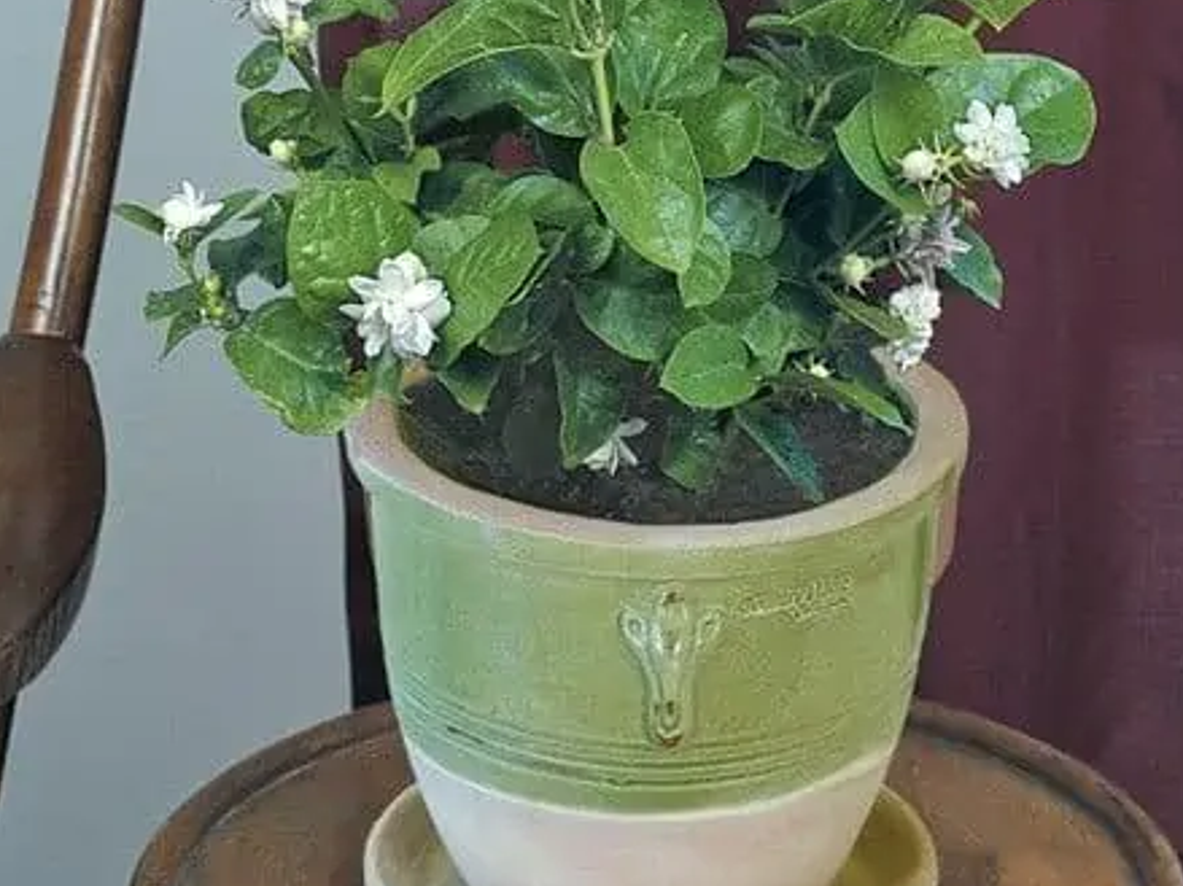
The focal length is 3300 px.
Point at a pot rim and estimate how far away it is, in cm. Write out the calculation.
Position in the image: (815, 521)
Endpoints: (362, 478), (960, 472)
Size in the image = sqrt((960 - 362)**2 + (478 - 472)**2) = 598 px
Physical size ~ 19.8 cm
Distance from the camera = focal length * physical size / size in the image = 3300 * 19.8 / 598 = 109.3 cm
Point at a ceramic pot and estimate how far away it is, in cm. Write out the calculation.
Position in the image: (656, 696)
Endpoints: (408, 744), (920, 642)
Size in the image = sqrt((920 - 408)**2 + (744 - 642)**2) = 522 px
Physical size ~ 16.9 cm
Distance from the camera = focal length * physical size / size in the image = 3300 * 16.9 / 522 = 106.8 cm
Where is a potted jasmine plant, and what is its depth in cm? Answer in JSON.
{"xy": [664, 200], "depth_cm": 98.9}
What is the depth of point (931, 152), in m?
1.030
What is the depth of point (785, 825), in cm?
108.4
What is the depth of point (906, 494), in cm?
107.7
